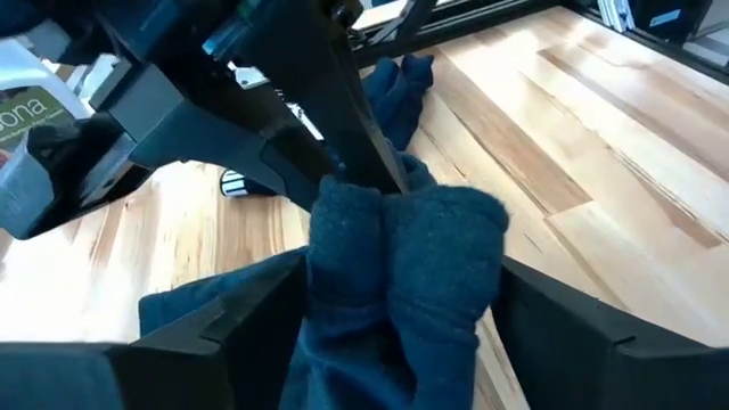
Question: What horizontal direction, left or right, takes the label to the dark cloth at (x=403, y=252) in this picture?
Answer: Right.

Question: From the camera's viewpoint, does the label sit closer or farther than the dark cloth at (x=403, y=252)?
Answer: Farther.

Question: Which way, up or down in the image, would the label have to slide to end up at the dark cloth at (x=403, y=252)?
Answer: Down.

